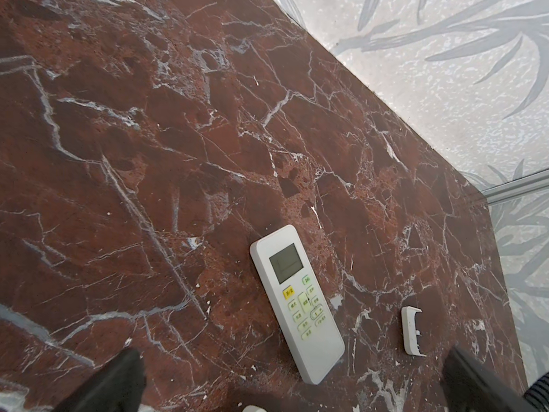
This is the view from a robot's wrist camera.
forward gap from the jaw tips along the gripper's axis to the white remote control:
14.3 centimetres
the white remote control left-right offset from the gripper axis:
right: 1.4 centimetres
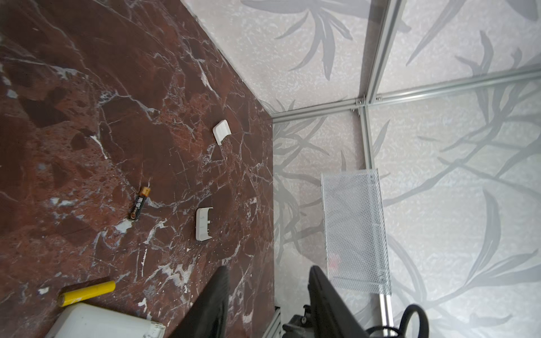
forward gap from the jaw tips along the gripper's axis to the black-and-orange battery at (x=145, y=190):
15.5 centimetres
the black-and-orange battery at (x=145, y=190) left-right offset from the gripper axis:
left: 16.4 centimetres
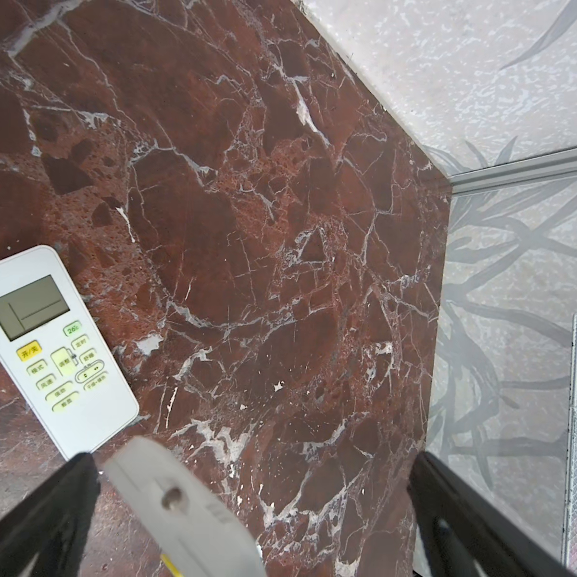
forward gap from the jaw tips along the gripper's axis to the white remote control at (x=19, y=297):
11.4 centimetres
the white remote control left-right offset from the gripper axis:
left: 14.0 centimetres
